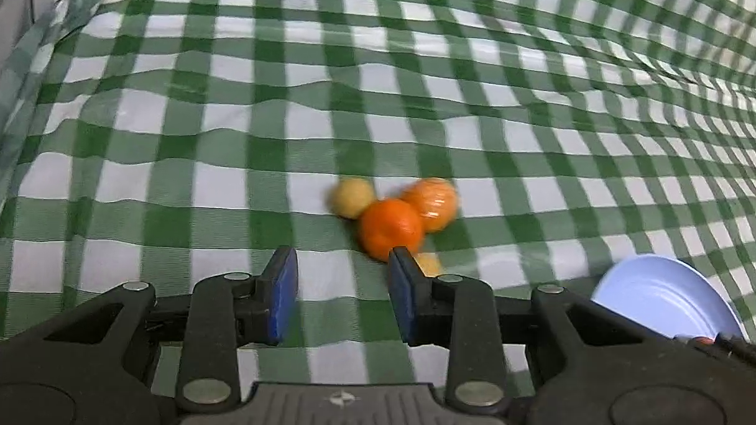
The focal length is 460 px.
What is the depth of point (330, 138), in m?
0.328
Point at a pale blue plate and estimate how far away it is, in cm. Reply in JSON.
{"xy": [660, 292], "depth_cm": 29.2}
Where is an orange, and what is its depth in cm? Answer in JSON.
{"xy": [387, 225], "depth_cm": 26.7}
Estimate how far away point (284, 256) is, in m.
0.131
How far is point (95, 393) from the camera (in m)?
0.053
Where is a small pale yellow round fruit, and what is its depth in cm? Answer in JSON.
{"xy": [349, 200], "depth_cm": 28.4}
